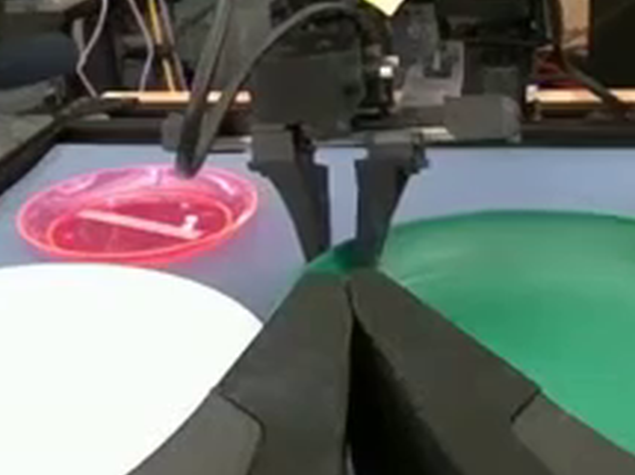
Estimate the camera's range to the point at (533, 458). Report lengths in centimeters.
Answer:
6.7 centimeters
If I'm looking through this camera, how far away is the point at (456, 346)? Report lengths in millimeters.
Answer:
86 millimeters
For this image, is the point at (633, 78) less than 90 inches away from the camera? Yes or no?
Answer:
Yes
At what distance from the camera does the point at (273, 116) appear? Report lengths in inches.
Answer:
17.8 inches
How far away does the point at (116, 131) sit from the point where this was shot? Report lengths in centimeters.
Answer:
80.8 centimeters
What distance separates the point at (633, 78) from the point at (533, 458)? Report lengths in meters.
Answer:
1.125 meters
